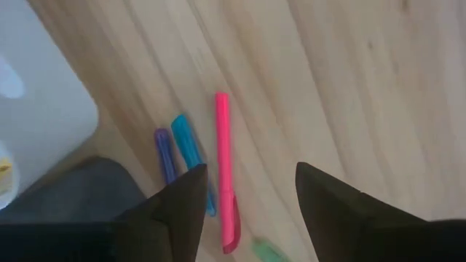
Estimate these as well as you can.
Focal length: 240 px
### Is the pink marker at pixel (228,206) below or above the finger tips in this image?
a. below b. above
a

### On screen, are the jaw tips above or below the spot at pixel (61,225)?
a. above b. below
a

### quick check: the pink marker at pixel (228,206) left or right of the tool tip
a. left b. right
a

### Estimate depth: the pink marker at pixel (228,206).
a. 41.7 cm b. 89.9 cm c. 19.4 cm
c

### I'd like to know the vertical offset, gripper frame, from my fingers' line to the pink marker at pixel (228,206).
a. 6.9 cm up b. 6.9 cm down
b

